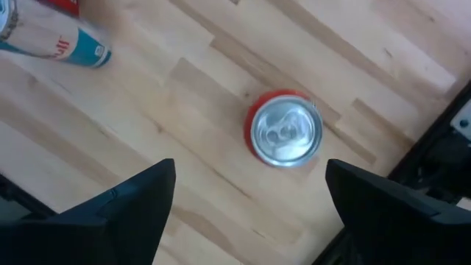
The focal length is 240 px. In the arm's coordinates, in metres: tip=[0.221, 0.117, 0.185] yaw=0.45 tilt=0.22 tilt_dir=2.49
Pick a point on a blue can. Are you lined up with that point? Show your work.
Blue can: at (43, 34)
Spot straight below the gripper: (258, 139)
Offset right in the picture ~ -0.179 m
Offset up in the picture ~ 0.082 m
Picture right, in the arm's axes = (cos(yaw), sin(yaw)) = (cos(0.45), sin(0.45)) = (0.900, 0.435)
Picture up, in the arm's axes = (-sin(yaw), cos(yaw)) = (-0.435, 0.900)
Move = offset right * picture right + offset up * picture up = -0.179 * (0.900, 0.435) + 0.082 * (-0.435, 0.900) = (-0.197, -0.004) m
Goal = tip + move = (0.221, 0.117) + (-0.197, -0.004) = (0.024, 0.113) m
Distance to move = sqrt((-0.197)**2 + (-0.004)**2) = 0.197 m
Lined up (within 0.02 m)? 0.197 >= 0.02, so no
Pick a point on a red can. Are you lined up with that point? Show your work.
Red can: at (283, 120)
Spot straight below the gripper: (258, 139)
Offset right in the picture ~ 0.018 m
Offset up in the picture ~ 0.015 m
Picture right, in the arm's axes = (cos(yaw), sin(yaw)) = (cos(0.45), sin(0.45)) = (0.900, 0.435)
Picture up, in the arm's axes = (-sin(yaw), cos(yaw)) = (-0.435, 0.900)
Move = offset right * picture right + offset up * picture up = 0.018 * (0.900, 0.435) + 0.015 * (-0.435, 0.900) = (0.010, 0.021) m
Goal = tip + move = (0.221, 0.117) + (0.010, 0.021) = (0.231, 0.138) m
Distance to move = sqrt(0.010**2 + 0.021**2) = 0.023 m
Lined up (within 0.02 m)? 0.023 >= 0.02, so no
